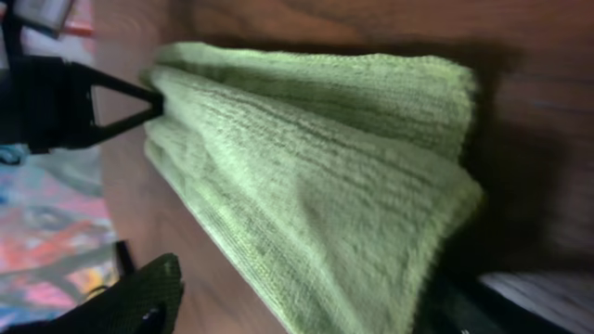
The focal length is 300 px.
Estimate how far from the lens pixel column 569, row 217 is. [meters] around 0.066 meters
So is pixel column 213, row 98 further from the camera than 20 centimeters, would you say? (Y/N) N
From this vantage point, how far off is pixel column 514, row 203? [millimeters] around 74 millimeters
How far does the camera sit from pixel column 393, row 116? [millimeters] around 97 millimeters
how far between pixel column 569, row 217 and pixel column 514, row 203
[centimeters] around 1.0 centimeters
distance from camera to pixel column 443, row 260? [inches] around 3.5 inches
